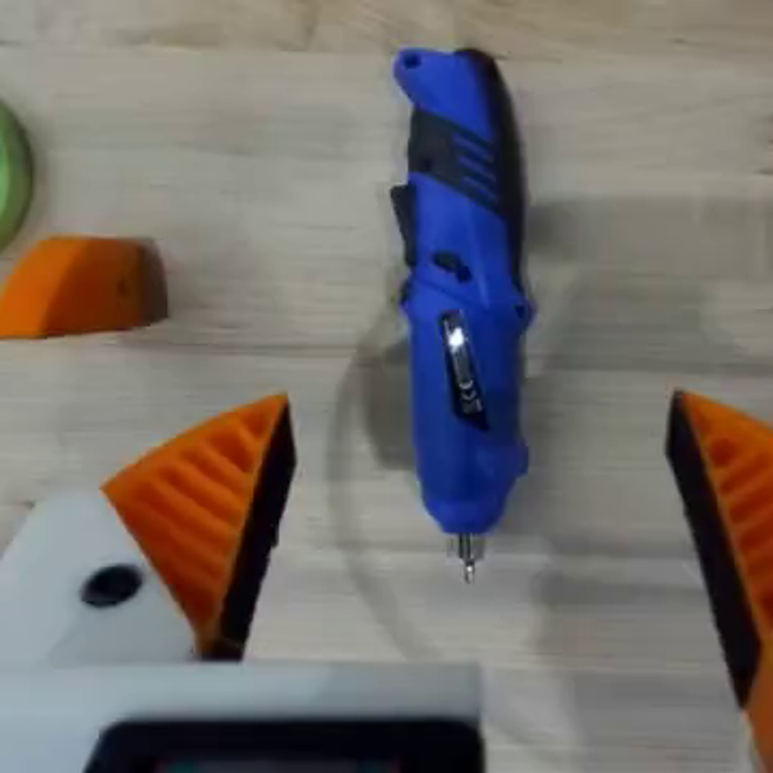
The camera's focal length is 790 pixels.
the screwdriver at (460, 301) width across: 54 mm
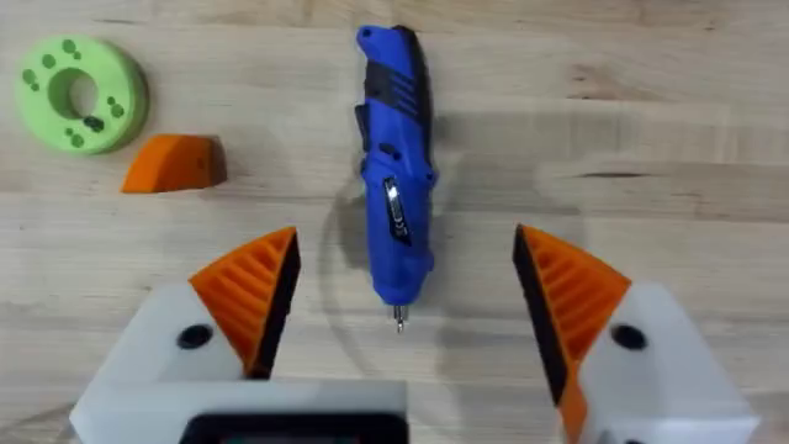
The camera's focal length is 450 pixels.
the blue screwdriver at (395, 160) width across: 54 mm
